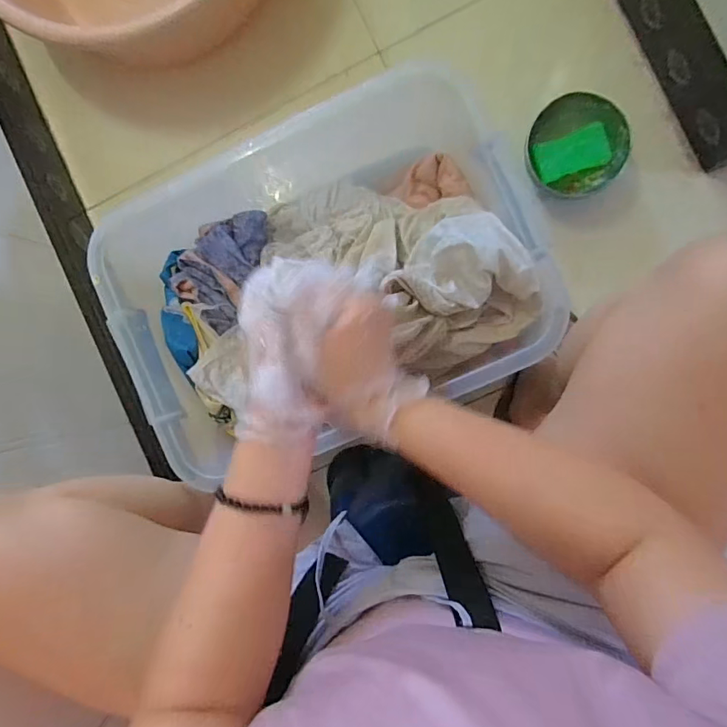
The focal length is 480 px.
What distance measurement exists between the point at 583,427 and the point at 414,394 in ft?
0.48

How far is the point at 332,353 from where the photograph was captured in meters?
0.33

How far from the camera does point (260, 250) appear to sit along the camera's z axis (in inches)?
26.07

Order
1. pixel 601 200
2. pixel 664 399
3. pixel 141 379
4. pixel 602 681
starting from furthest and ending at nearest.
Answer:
pixel 601 200 > pixel 141 379 > pixel 664 399 > pixel 602 681

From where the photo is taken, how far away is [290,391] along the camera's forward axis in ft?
1.10

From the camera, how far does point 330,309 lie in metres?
0.32

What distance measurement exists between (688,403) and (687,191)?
59.7cm

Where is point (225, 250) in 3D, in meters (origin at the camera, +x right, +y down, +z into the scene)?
(-0.184, -0.151, 0.646)

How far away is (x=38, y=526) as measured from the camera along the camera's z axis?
37.9 cm

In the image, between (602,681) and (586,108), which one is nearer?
(602,681)

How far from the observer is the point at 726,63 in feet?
2.06

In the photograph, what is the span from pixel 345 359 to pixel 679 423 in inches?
9.17

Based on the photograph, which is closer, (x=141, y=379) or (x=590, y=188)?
(x=141, y=379)

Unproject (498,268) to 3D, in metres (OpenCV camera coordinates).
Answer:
(0.138, -0.098, 0.497)

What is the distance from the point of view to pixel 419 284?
1.645 feet

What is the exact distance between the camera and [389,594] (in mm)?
400

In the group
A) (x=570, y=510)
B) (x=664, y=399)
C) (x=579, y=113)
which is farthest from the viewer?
(x=579, y=113)

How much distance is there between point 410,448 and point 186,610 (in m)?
0.18

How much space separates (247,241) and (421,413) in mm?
424

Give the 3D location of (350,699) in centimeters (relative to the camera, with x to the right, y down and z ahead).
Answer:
(-0.7, 17.6, 25.3)

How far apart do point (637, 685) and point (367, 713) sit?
0.425 feet

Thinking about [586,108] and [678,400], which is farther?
[586,108]

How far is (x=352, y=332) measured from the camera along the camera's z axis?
12.96 inches
